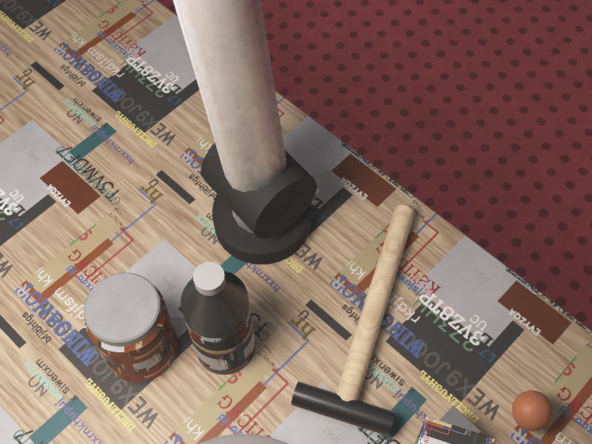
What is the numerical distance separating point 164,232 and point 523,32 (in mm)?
1503

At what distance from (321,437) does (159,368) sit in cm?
19.2

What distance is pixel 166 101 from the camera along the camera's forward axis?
1130 millimetres

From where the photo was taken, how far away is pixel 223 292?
811mm

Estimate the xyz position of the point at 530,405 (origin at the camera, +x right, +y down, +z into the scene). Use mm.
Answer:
(246, 192, 873)

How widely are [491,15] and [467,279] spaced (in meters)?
1.437

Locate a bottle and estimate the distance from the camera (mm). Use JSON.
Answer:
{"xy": [218, 319], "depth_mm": 820}

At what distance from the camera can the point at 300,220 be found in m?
0.995

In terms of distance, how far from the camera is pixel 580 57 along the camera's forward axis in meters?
2.171

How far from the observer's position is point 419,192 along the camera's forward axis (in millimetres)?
1973

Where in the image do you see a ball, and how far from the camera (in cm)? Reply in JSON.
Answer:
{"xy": [532, 411], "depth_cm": 87.1}

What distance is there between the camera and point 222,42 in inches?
26.66

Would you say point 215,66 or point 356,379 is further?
point 356,379

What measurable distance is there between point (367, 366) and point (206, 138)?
1.241 feet

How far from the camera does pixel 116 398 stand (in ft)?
3.038

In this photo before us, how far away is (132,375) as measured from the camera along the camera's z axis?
90.8cm

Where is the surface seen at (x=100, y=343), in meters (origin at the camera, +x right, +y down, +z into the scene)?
(-0.199, 0.124, 0.850)

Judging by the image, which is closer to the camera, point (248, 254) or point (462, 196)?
point (248, 254)

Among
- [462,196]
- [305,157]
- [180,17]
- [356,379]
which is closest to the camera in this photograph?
[180,17]
